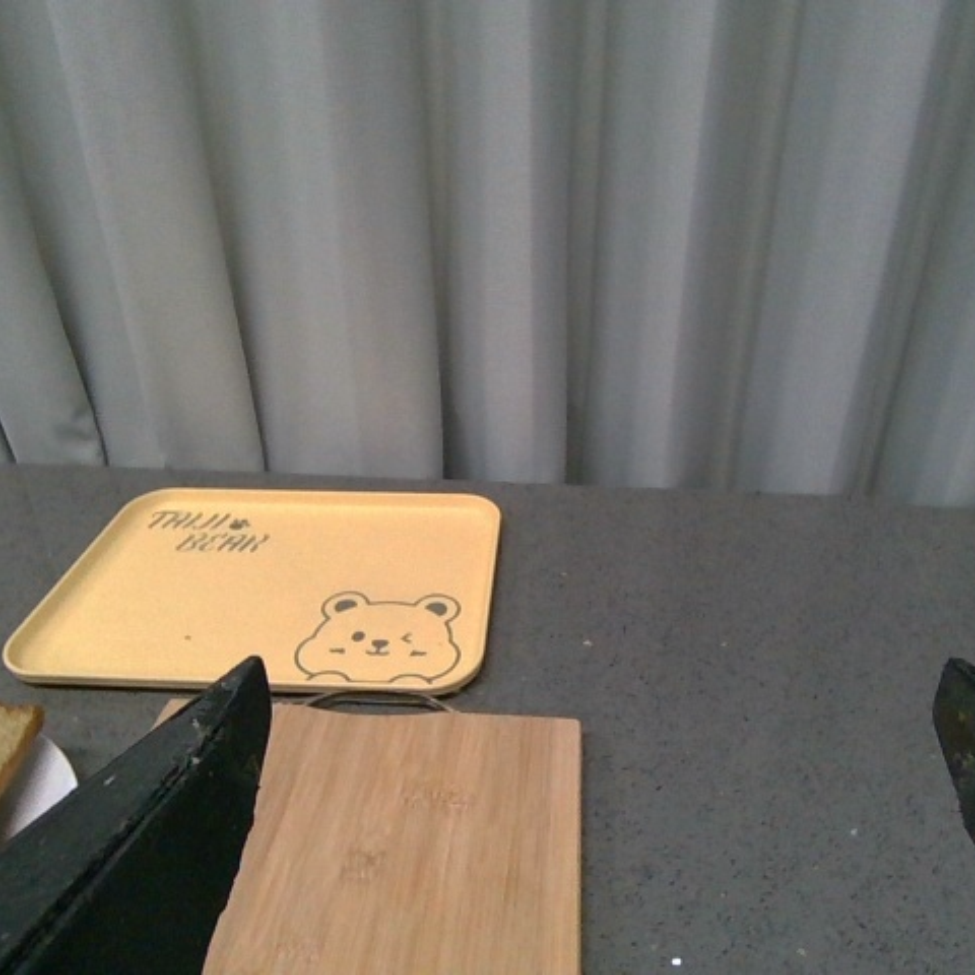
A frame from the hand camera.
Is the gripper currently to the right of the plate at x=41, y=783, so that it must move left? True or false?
true
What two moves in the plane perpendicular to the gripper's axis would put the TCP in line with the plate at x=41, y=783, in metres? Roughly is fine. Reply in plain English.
The in-plane displacement from the gripper axis to the plate at x=41, y=783 amounts to 0.25 m left and 0.25 m down.
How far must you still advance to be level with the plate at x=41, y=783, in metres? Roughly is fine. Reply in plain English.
To be level with the plate at x=41, y=783, the gripper must still advance 0.20 m.
